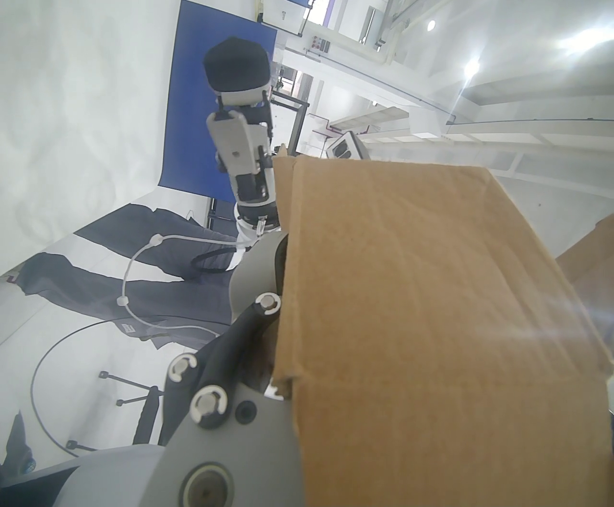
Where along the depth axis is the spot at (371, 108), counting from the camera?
660 cm

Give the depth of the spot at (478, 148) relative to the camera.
538 cm

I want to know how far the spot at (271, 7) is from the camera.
452 cm

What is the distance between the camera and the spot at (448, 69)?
511 cm

